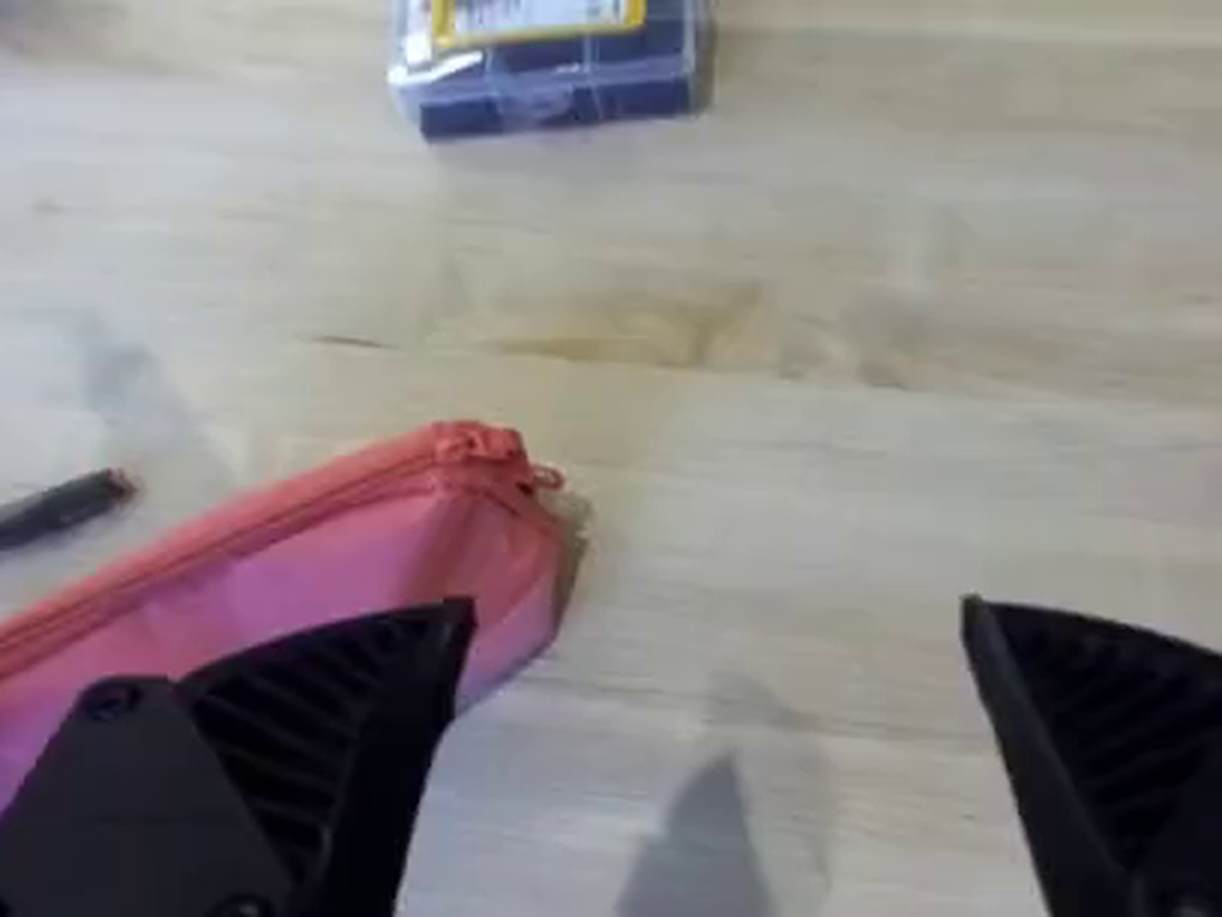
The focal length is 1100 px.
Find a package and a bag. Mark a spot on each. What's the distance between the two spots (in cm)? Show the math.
Package: pixel (510, 64), depth ≈ 46.9 cm
Bag: pixel (411, 525), depth ≈ 35.4 cm
Difference in the image plane ≈ 19.8 cm
Depth difference = 46.9 - 35.4 = 11.5 cm
Straight-line distance = sqrt(difference in the image plane^2 + depth difference^2) = sqrt(19.8^2 + 11.5^2) = 22.9 cm
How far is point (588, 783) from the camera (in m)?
0.38
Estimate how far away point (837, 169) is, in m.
0.47
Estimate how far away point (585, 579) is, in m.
0.41
